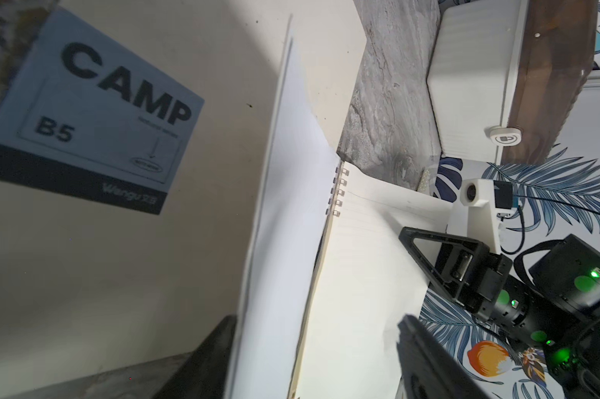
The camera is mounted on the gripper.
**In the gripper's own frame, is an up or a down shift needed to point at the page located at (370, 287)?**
For pointing at the page located at (370, 287), the required vertical shift in the gripper frame is down.

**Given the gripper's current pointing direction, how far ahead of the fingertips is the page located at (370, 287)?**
Close to 16.4 centimetres.

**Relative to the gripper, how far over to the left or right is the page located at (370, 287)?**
Roughly 5.7 centimetres to the right for the page located at (370, 287).

